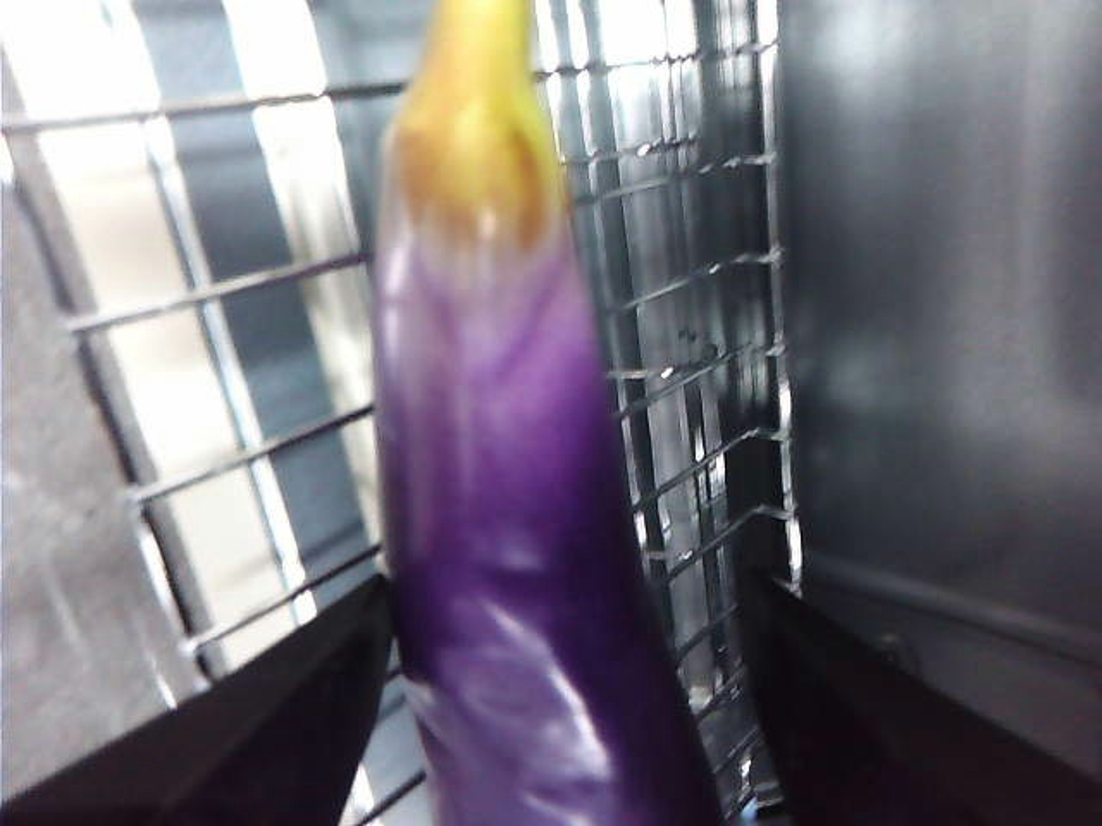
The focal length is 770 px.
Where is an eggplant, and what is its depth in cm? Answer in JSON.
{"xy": [544, 689], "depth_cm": 10.7}
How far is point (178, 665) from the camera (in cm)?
18.1
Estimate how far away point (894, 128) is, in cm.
24.5
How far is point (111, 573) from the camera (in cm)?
16.7
